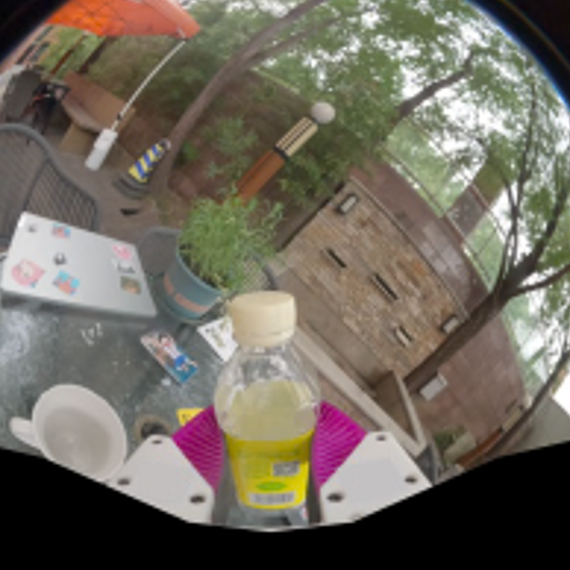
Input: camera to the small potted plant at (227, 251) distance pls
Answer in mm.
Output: 482
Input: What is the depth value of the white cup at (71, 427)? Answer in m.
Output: 0.155
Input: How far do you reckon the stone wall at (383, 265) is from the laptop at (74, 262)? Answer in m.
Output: 3.503
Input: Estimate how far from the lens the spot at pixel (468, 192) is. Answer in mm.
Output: 2983
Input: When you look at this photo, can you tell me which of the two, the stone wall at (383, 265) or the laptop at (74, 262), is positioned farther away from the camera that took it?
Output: stone wall
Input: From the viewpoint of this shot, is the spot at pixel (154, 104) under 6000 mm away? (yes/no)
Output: Yes.
